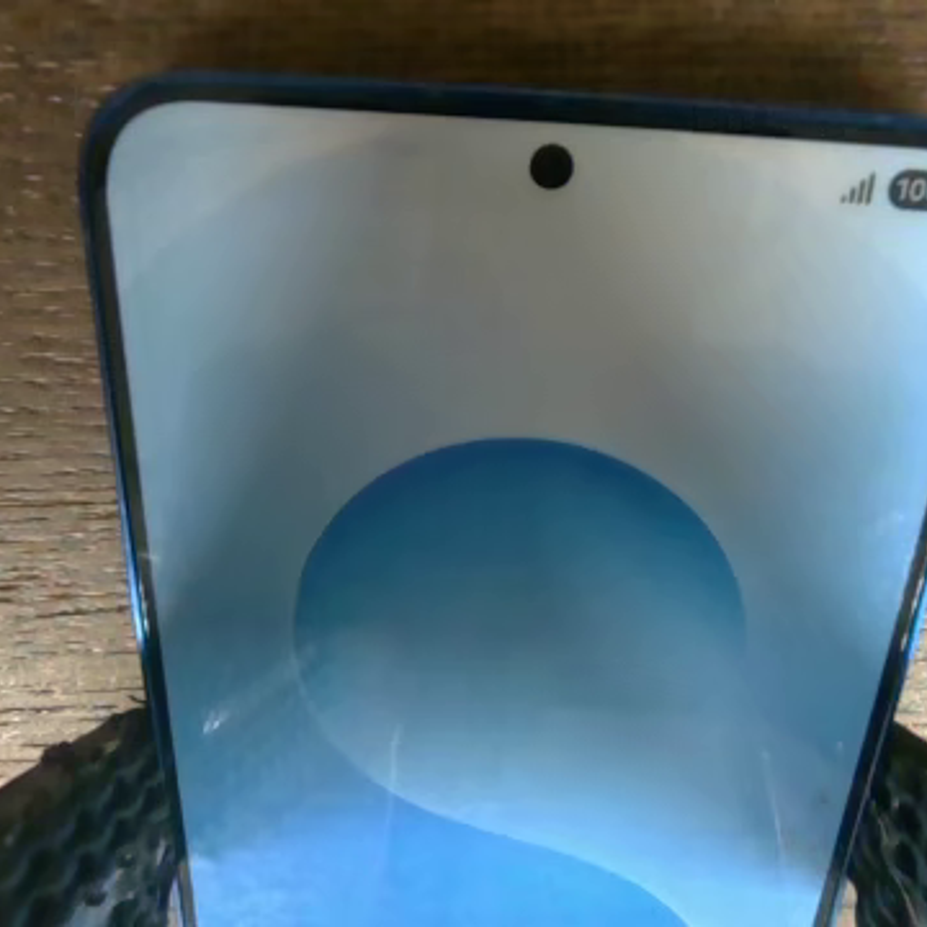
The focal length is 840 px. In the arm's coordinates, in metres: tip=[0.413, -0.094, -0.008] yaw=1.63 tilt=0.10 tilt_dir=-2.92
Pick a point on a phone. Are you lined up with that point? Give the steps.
Phone: pixel (547, 346)
Spot straight below the gripper: (521, 760)
Gap right in the image ≈ 0.002 m
Gap up in the image ≈ 0.050 m
Image right, in the arm's axes = (cos(yaw), sin(yaw)) = (cos(1.63), sin(1.63)) = (-0.059, 0.998)
Image up, in the arm's axes = (-sin(yaw), cos(yaw)) = (-0.998, -0.059)
Move = gap right × image right + gap up × image up = 0.002 × (-0.059, 0.998) + 0.050 × (-0.998, -0.059) = (-0.050, -0.001) m
Target = tip + move = (0.413, -0.094) + (-0.050, -0.001) = (0.363, -0.095) m
Length of the move = √((-0.050)² + (-0.001)²) = 0.050 m
Lined up (within 0.02 m)? 0.050 ≥ 0.02, so no
